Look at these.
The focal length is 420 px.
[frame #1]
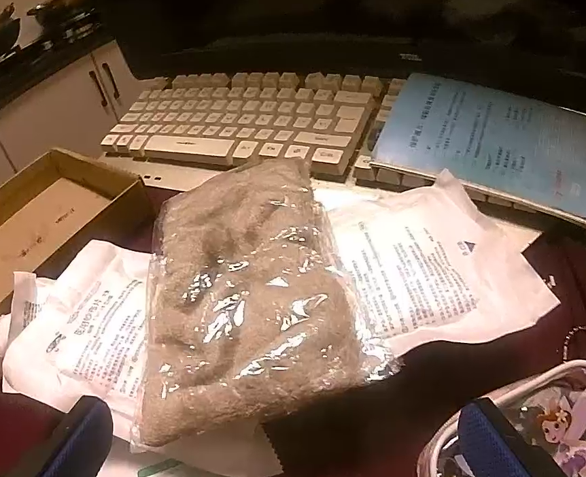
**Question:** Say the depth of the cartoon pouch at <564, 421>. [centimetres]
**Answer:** 13.7

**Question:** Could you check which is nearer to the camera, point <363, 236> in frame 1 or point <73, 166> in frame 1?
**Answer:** point <363, 236> in frame 1

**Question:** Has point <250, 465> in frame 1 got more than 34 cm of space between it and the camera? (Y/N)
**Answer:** N

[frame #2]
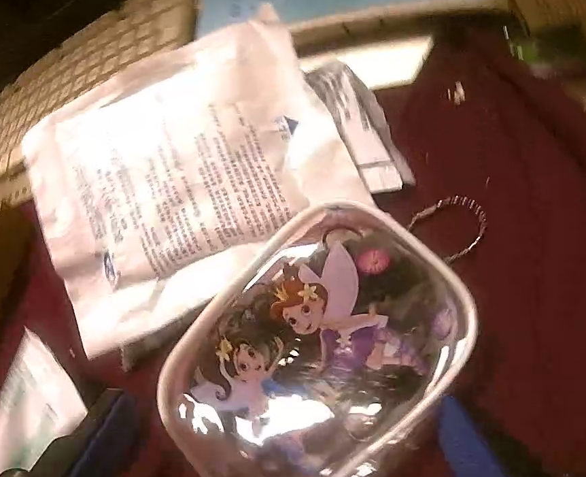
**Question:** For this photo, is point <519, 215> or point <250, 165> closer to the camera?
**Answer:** point <519, 215>

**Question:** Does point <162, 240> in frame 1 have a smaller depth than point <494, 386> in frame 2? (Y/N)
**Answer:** N

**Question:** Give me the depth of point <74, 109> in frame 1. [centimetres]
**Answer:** 108.1

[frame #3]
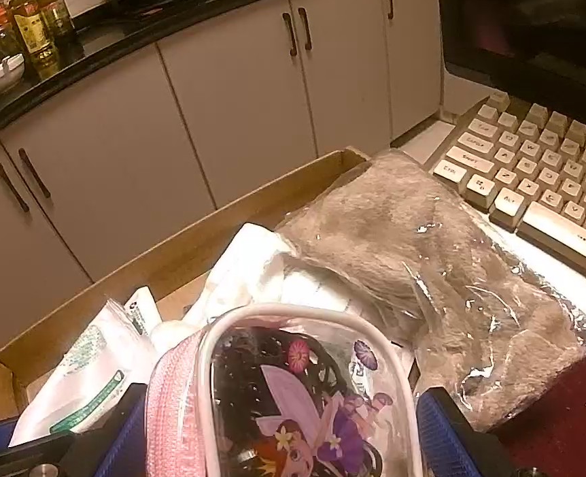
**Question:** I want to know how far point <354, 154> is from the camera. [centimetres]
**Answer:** 29.9

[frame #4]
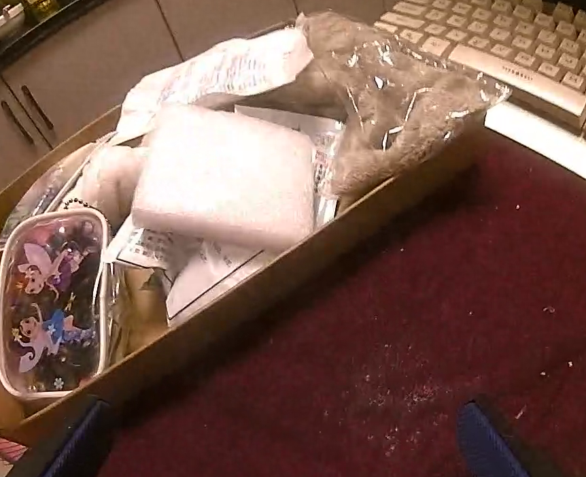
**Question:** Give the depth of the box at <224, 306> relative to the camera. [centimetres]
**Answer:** 17.1

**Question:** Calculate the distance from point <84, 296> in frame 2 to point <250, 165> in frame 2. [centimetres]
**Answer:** 9.6

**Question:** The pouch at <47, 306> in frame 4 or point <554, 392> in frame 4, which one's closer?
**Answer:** point <554, 392> in frame 4

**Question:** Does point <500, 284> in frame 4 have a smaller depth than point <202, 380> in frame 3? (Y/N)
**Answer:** N

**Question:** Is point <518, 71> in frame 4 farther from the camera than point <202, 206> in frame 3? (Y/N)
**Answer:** N

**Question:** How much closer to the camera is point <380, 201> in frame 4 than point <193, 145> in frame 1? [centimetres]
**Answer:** 17.3

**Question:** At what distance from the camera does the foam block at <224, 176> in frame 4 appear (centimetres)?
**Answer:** 19.3

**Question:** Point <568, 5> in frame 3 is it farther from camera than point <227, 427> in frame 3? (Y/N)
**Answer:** Y

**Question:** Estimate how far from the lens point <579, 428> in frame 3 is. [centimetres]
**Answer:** 16.9

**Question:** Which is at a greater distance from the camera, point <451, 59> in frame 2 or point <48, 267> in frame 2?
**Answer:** point <48, 267> in frame 2

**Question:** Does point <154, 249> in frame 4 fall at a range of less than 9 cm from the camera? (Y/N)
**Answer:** N

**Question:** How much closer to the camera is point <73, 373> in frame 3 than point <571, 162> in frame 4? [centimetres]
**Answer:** 5.1

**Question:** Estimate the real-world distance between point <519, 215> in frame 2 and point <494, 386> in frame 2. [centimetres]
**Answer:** 6.2

